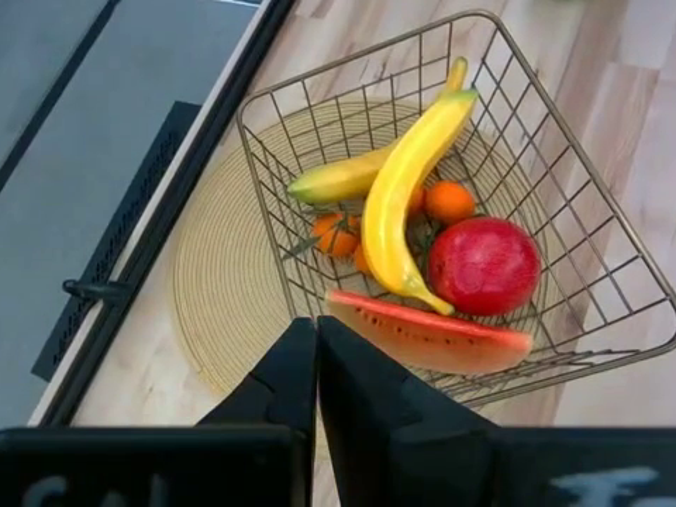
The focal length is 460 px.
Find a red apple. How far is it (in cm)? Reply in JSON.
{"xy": [483, 254], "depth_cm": 34.6}
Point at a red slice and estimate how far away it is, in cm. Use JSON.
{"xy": [442, 344], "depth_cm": 34.9}
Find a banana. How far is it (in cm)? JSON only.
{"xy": [427, 141], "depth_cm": 38.2}
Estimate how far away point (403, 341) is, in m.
0.370
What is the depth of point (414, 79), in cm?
49.6
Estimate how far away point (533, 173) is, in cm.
42.9
